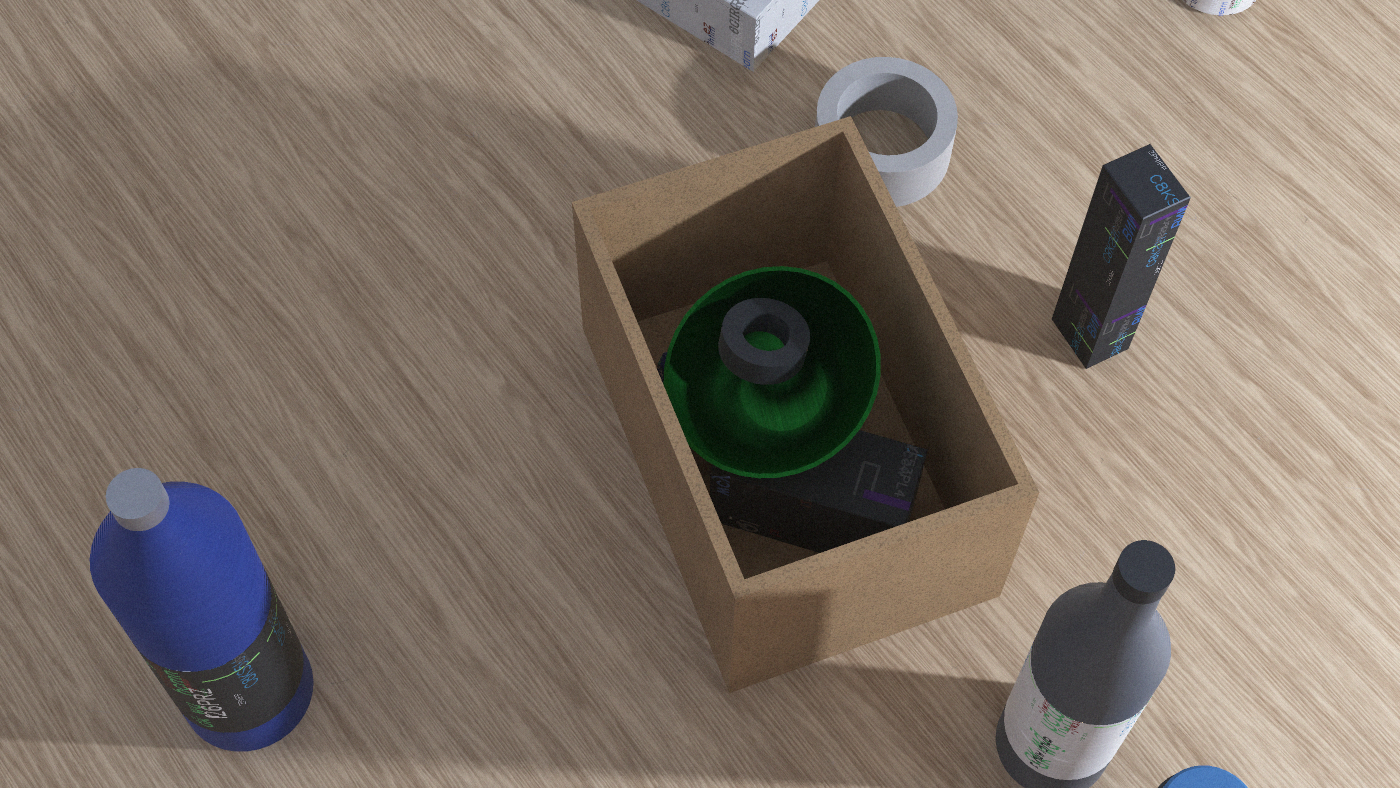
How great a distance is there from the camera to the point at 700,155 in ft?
5.025

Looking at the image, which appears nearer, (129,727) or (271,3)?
(129,727)

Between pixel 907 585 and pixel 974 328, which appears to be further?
pixel 974 328

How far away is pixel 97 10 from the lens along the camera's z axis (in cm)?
159.2

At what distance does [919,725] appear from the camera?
1.320 metres

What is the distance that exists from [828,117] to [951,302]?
16.8cm

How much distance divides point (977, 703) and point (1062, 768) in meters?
0.098

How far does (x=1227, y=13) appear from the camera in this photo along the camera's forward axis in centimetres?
159.0

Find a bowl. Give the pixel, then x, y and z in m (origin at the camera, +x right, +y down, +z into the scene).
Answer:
(789, 408), at (0.060, 0.010, 1.324)

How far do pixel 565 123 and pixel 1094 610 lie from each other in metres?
0.640

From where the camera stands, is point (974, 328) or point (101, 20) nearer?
point (974, 328)

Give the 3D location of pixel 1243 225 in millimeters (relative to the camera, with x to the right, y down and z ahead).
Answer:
(414, -128, 1506)

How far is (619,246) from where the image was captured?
4.459 ft

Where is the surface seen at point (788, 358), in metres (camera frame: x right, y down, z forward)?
(0.058, -0.023, 1.292)

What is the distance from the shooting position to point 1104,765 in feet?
4.135

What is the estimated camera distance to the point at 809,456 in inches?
50.90

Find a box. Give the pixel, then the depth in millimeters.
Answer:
(1119,254), 1319 millimeters

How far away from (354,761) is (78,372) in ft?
1.204

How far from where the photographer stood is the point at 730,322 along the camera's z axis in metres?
1.305
